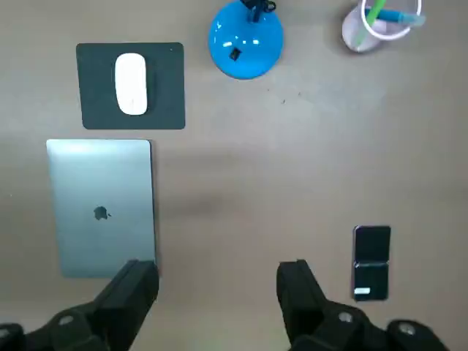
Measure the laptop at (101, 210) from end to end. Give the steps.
Actual size ≈ 29.8 cm
Opposite edges: (98, 139), (105, 277)
Size in pixels = sqrt((105 - 98)^2 + (277 - 139)^2) = 138 px
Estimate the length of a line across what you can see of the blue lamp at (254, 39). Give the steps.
Actual size ≈ 13.6 cm
Opposite edges: (208, 39), (282, 39)
Size in pixels = 282 - 208 = 74 px
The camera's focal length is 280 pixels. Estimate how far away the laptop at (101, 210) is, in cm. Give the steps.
Distance from the camera = focal length * actual size / size in pixels = 280 * 29.8 / 138 = 60.5 cm
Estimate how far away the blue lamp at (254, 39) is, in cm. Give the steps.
Distance from the camera = focal length * actual size / size in pixels = 280 * 13.6 / 74 = 51.5 cm
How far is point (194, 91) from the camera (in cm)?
54.4
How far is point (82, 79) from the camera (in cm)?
54.9
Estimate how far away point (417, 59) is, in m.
0.519
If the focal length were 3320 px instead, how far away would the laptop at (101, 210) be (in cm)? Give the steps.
Distance from the camera = focal length * actual size / size in pixels = 3320 * 29.8 / 138 = 716.9 cm
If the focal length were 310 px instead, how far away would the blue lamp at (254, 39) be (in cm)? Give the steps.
Distance from the camera = focal length * actual size / size in pixels = 310 * 13.6 / 74 = 57.0 cm
